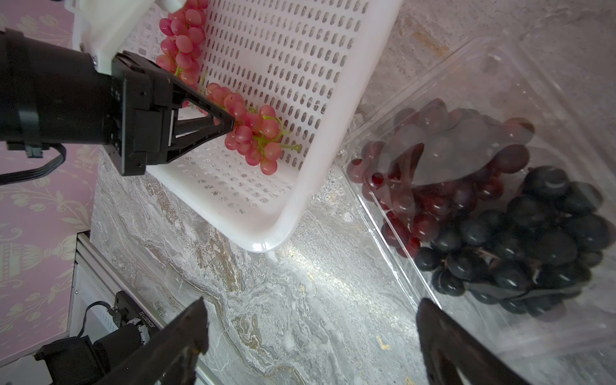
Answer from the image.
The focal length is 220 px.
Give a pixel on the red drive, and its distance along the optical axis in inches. Can't see any red drive
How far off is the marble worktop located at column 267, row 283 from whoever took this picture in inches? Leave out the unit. 11.3
